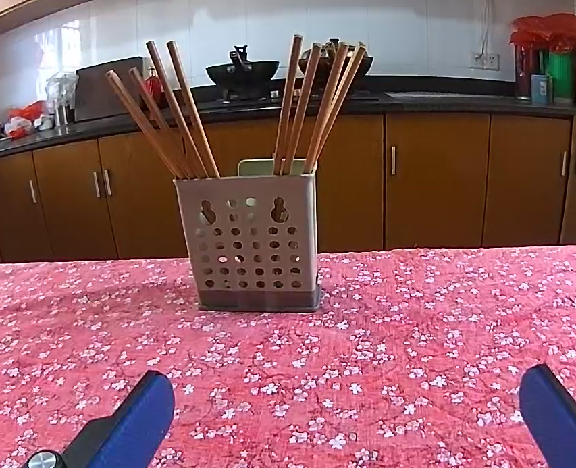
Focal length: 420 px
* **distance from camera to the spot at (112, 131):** 5 feet
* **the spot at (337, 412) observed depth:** 1 foot
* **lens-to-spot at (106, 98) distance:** 7 feet
